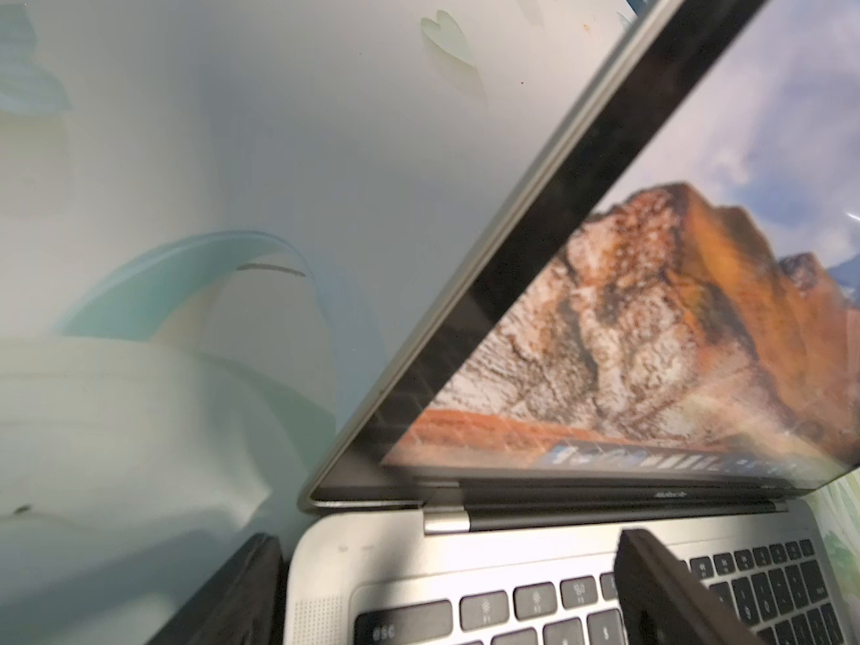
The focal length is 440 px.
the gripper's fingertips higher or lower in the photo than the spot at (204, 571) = higher
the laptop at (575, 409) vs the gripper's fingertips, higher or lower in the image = higher
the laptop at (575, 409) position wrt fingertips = right 29 millimetres, then up 19 millimetres, then forward 17 millimetres
